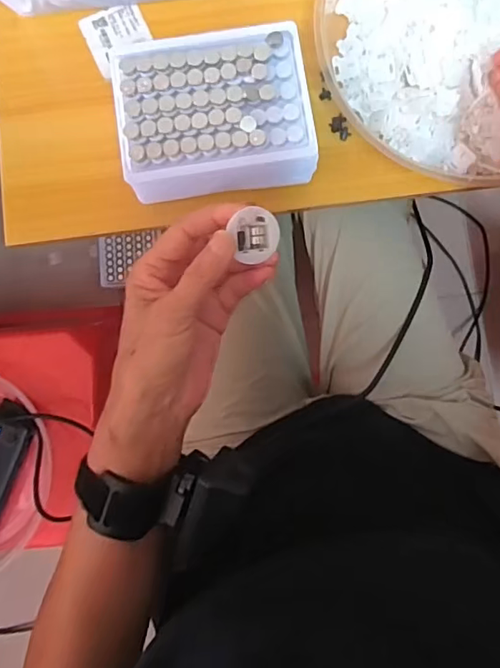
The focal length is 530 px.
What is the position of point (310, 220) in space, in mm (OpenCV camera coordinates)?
(57, -109, 481)

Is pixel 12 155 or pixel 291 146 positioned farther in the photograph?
pixel 12 155

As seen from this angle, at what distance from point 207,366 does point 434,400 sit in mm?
233

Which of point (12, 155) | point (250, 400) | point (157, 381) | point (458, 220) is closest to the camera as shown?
point (157, 381)

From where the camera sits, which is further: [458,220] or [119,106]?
[458,220]

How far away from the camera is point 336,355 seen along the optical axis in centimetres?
53.4

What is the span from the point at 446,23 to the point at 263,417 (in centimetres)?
37.7

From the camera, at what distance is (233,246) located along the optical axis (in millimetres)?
296

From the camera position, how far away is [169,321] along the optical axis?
288 mm

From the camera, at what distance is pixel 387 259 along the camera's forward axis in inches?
18.82

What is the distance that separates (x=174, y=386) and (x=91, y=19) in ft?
1.020

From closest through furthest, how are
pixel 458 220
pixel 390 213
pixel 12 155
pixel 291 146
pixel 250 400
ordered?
pixel 291 146 → pixel 12 155 → pixel 390 213 → pixel 250 400 → pixel 458 220

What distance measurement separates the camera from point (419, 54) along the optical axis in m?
0.356

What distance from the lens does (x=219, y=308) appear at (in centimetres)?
33.3

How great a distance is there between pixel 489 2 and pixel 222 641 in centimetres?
43.1

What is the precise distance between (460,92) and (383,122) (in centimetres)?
5.9

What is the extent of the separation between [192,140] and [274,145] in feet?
0.180

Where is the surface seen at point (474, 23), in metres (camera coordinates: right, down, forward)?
(0.163, -0.225, 0.343)

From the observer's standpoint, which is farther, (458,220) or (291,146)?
(458,220)

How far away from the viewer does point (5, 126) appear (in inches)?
16.17

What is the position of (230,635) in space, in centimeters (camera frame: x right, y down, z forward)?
(-0.8, 13.4, 27.1)

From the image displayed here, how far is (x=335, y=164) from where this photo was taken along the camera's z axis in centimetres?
39.4

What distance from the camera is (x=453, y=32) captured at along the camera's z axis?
345 mm
